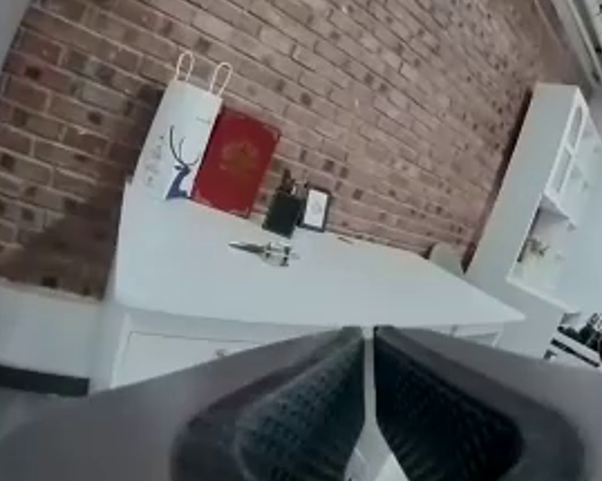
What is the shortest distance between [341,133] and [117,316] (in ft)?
2.869

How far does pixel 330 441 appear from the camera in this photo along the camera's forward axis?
9.9 centimetres

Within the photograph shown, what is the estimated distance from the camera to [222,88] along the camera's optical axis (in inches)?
34.24

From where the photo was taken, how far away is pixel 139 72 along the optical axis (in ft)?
2.524

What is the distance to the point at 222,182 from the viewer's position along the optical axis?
2.963 ft

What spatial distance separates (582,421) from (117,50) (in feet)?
3.220

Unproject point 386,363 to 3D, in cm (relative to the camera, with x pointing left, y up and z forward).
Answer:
(-2.6, -4.0, 10.5)

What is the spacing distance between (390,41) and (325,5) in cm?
29.6

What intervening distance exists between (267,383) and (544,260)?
2374 mm

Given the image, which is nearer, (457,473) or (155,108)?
(457,473)

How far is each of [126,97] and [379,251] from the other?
958mm

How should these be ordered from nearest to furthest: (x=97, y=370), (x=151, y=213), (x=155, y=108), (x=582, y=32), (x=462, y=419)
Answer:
1. (x=462, y=419)
2. (x=151, y=213)
3. (x=97, y=370)
4. (x=155, y=108)
5. (x=582, y=32)

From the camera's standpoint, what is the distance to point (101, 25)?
67.9 centimetres

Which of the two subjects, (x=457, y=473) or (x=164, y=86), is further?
(x=164, y=86)

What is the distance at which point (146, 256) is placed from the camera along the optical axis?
1.689 feet

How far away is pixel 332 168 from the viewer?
3.787 feet

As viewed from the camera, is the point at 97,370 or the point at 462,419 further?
the point at 97,370

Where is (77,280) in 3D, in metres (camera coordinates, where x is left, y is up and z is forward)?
(0.631, -0.133, 0.913)

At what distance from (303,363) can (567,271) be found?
9.331 feet

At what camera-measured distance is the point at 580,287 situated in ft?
6.672

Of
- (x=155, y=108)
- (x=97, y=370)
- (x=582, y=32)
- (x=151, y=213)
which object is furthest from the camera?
(x=582, y=32)

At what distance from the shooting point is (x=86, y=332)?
947 millimetres

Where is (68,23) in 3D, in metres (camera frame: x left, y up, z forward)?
(0.584, 0.480, 0.642)
